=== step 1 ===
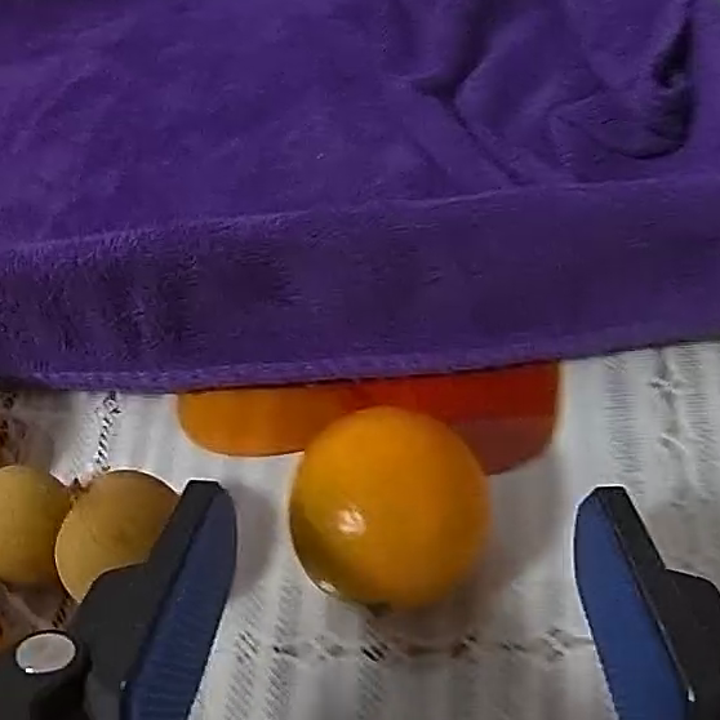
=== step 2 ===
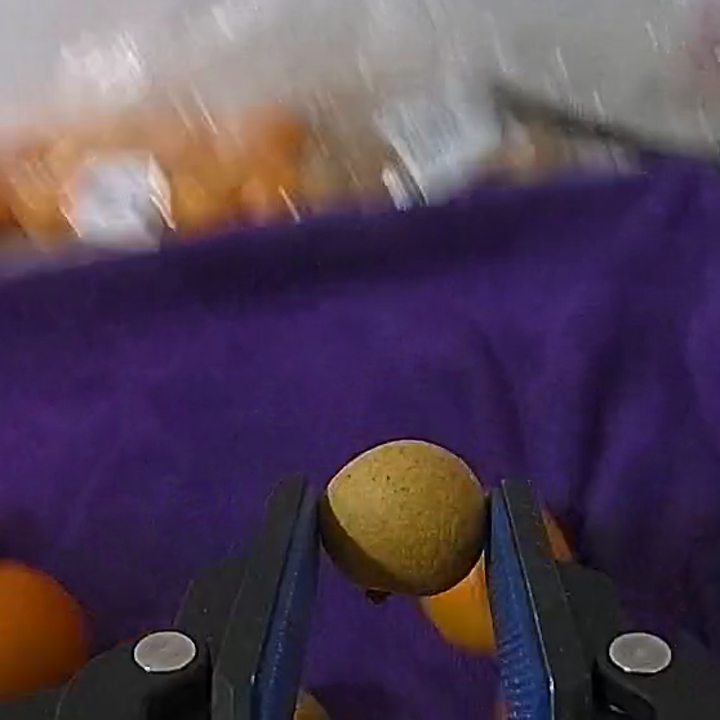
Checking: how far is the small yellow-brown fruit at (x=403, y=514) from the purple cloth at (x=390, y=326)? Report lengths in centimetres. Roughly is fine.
16 cm

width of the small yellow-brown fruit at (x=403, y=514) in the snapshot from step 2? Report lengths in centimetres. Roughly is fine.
2 cm

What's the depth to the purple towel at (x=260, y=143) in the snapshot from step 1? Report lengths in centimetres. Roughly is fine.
22 cm

